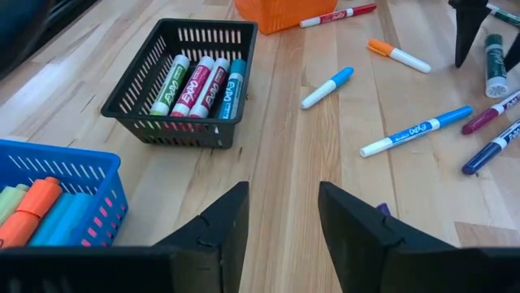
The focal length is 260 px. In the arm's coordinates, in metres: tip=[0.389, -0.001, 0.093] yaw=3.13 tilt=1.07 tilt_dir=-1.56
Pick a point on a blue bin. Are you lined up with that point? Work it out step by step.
Blue bin: pixel (57, 204)
Spot straight below the gripper: (283, 270)
Offset right in the picture ≈ -0.165 m
Offset up in the picture ≈ 0.038 m
Picture right, in the arm's axes = (cos(yaw), sin(yaw)) = (cos(3.13), sin(3.13)) = (-1.000, 0.012)
Picture up, in the arm's axes = (-sin(yaw), cos(yaw)) = (-0.012, -1.000)
Move = offset right · picture right + offset up · picture up = -0.165 · (-1.000, 0.012) + 0.038 · (-0.012, -1.000) = (0.165, -0.040) m
Target = tip + move = (0.389, -0.001) + (0.165, -0.040) = (0.554, -0.041) m
Length of the move = √(0.165² + (-0.040)²) = 0.170 m
Lined up (within 0.02 m)? 0.170 ≥ 0.02, so no
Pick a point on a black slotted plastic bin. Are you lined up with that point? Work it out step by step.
Black slotted plastic bin: pixel (183, 81)
Spot straight below the gripper: (283, 270)
Offset right in the picture ≈ -0.105 m
Offset up in the picture ≈ 0.199 m
Picture right, in the arm's axes = (cos(yaw), sin(yaw)) = (cos(3.13), sin(3.13)) = (-1.000, 0.012)
Picture up, in the arm's axes = (-sin(yaw), cos(yaw)) = (-0.012, -1.000)
Move = offset right · picture right + offset up · picture up = -0.105 · (-1.000, 0.012) + 0.199 · (-0.012, -1.000) = (0.103, -0.200) m
Target = tip + move = (0.389, -0.001) + (0.103, -0.200) = (0.492, -0.201) m
Length of the move = √(0.103² + (-0.200)²) = 0.225 m
Lined up (within 0.02 m)? 0.225 ≥ 0.02, so no
